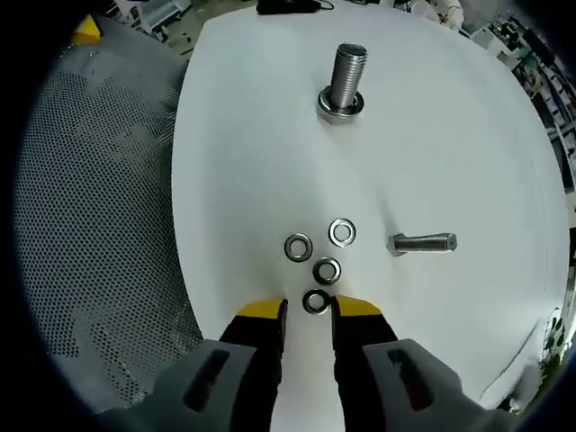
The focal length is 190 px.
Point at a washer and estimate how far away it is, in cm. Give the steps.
Location: (338, 222)
Endpoints: (342, 219), (342, 247)
Size in the image = 247 - 219 = 28 px
True size ~ 1.9 cm
Depth = focal length * true size / size in the image = 190 * 1.9 / 28 = 12.9 cm
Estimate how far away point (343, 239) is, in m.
0.128
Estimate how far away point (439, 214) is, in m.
0.130
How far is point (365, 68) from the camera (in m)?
0.154
